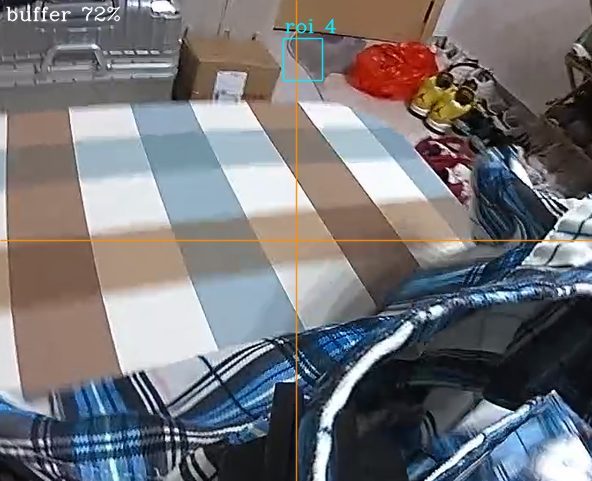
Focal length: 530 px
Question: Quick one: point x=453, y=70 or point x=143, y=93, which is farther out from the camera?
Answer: Probably point x=453, y=70.

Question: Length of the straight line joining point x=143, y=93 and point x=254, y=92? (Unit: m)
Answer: Around 0.32 metres, point to point.

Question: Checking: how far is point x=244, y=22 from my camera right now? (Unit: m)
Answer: Its depth is about 1.33 metres.

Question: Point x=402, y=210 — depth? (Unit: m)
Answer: Estimated at 0.56 metres.

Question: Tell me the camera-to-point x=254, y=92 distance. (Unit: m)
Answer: I'd estimate 1.36 metres.

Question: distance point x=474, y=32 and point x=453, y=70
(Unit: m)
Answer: Estimated: 0.32 metres.

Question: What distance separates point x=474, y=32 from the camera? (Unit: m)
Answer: Point x=474, y=32 sits about 2.02 metres away.

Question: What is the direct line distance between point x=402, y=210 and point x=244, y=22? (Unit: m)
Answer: About 0.98 metres.

